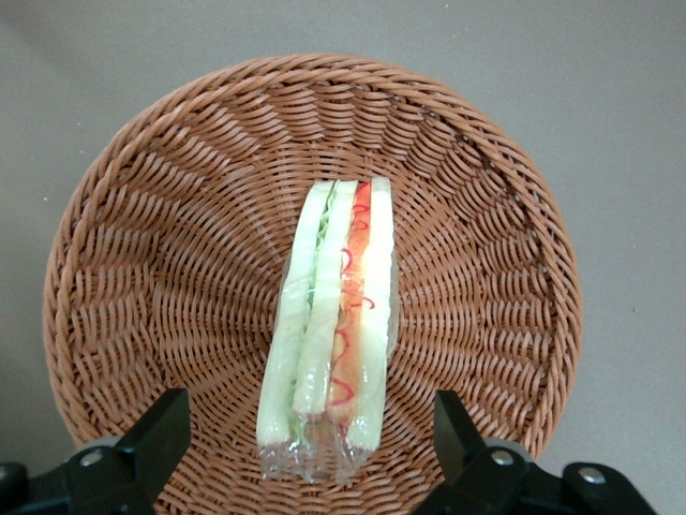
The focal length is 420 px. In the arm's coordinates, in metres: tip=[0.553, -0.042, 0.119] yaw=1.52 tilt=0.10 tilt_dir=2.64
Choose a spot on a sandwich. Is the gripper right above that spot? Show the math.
Sandwich: pixel (333, 334)
Spot straight below the gripper: (315, 396)
Offset right in the image: about 0.008 m
Offset up in the image: about 0.021 m
Image right, in the arm's axes = (cos(yaw), sin(yaw)) = (cos(1.52), sin(1.52)) = (0.051, 0.999)
Image up, in the arm's axes = (-sin(yaw), cos(yaw)) = (-0.999, 0.051)
Move = offset right * image right + offset up * image up = 0.008 * (0.051, 0.999) + 0.021 * (-0.999, 0.051) = (-0.021, 0.009) m
Target = tip + move = (0.553, -0.042) + (-0.021, 0.009) = (0.532, -0.033) m
Distance to move = sqrt((-0.021)^2 + 0.009^2) = 0.023 m
Lined up (within 0.02 m)? 0.023 >= 0.02, so no
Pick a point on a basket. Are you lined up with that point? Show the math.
Basket: pixel (130, 247)
Spot straight below the gripper: (315, 396)
Offset right in the image: about -0.110 m
Offset up in the image: about 0.056 m
Image right, in the arm's axes = (cos(yaw), sin(yaw)) = (cos(1.52), sin(1.52)) = (0.051, 0.999)
Image up, in the arm's axes = (-sin(yaw), cos(yaw)) = (-0.999, 0.051)
Move = offset right * image right + offset up * image up = -0.110 * (0.051, 0.999) + 0.056 * (-0.999, 0.051) = (-0.062, -0.107) m
Target = tip + move = (0.553, -0.042) + (-0.062, -0.107) = (0.491, -0.149) m
Distance to move = sqrt((-0.062)^2 + (-0.107)^2) = 0.124 m
Lined up (within 0.02 m)? 0.124 >= 0.02, so no
